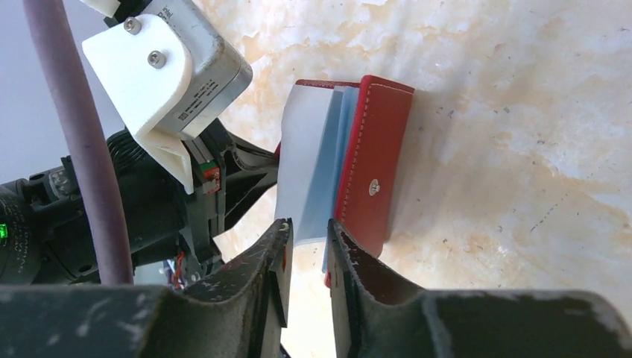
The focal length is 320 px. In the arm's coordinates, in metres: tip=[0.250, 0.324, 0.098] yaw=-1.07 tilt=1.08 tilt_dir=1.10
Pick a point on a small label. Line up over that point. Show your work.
Small label: pixel (195, 97)
Where the gripper would land: (370, 215)
Gap right in the image: about -0.005 m
Gap up in the image: about 0.052 m
Image right, in the arm's axes = (cos(yaw), sin(yaw)) = (cos(-1.07), sin(-1.07)) = (0.480, -0.877)
Image up, in the arm's axes = (-sin(yaw), cos(yaw)) = (0.877, 0.480)
Move = gap right * image right + gap up * image up = -0.005 * (0.480, -0.877) + 0.052 * (0.877, 0.480) = (0.043, 0.029) m
Goal = tip + move = (0.250, 0.324) + (0.043, 0.029) = (0.293, 0.353) m
Length of the move = sqrt(0.043^2 + 0.029^2) = 0.052 m
Lined up before moving (within 0.02 m)? 0.052 >= 0.02, so no
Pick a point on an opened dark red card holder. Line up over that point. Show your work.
Opened dark red card holder: pixel (373, 156)
Where the gripper would land: (370, 215)
Gap right in the image: about 0.007 m
Gap up in the image: about 0.032 m
Image right, in the arm's axes = (cos(yaw), sin(yaw)) = (cos(-1.07), sin(-1.07)) = (0.480, -0.877)
Image up, in the arm's axes = (-sin(yaw), cos(yaw)) = (0.877, 0.480)
Move = gap right * image right + gap up * image up = 0.007 * (0.480, -0.877) + 0.032 * (0.877, 0.480) = (0.031, 0.009) m
Goal = tip + move = (0.250, 0.324) + (0.031, 0.009) = (0.281, 0.333) m
Length of the move = sqrt(0.031^2 + 0.009^2) = 0.032 m
Lined up before moving (within 0.02 m)? 0.032 >= 0.02, so no
